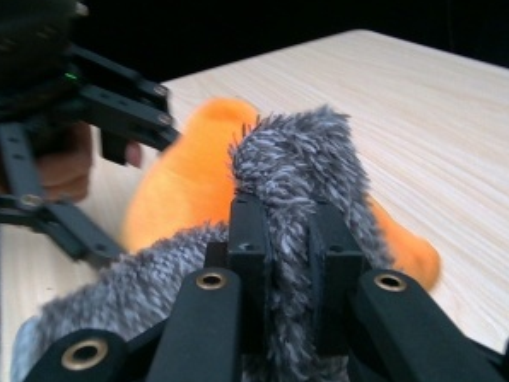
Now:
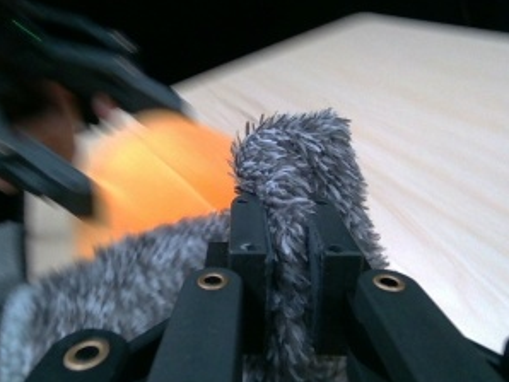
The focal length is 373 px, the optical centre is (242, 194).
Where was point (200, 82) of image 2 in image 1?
[192, 77]
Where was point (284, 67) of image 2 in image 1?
[279, 70]
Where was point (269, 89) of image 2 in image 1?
[263, 91]
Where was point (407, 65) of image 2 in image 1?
[402, 82]
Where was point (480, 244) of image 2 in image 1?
[475, 269]
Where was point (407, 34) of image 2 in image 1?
[402, 52]
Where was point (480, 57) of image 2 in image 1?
[473, 82]
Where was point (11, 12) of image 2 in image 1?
moved
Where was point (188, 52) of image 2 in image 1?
[181, 44]
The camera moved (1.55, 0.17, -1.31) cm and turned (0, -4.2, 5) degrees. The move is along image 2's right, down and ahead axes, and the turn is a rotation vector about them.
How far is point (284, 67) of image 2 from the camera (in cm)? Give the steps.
Match in image 1: (279, 70)
Lens distortion: small
With the camera's turn undone = (279, 70) rotated by (0, 4.2, -5) degrees = (296, 65)
Shift in x = 296 − 284 = 12 px
Pixels from centre = 296 − 242 = 54 px
Depth = (focal length × move right − pixels from centre × move ahead) ÷ shift = (373 × 1.55 − 54 × (-1.31)) ÷ 12 = (578.15 − (-70.74)) ÷ 12 = 648.89 ÷ 12 = 54.1 cm
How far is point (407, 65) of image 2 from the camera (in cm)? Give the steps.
Match in image 1: (402, 82)
Lens distortion: small
With the camera's turn undone = (402, 82) rotated by (0, 4.2, -5) degrees = (425, 63)
Shift in x = 425 − 407 = 18 px
Pixels from centre = 425 − 242 = 183 px
Depth = (focal length × move right − pixels from centre × move ahead) ÷ shift = (373 × 1.55 − 183 × (-1.31)) ÷ 18 = (578.15 − (-239.73)) ÷ 18 = 817.88 ÷ 18 = 45.4 cm
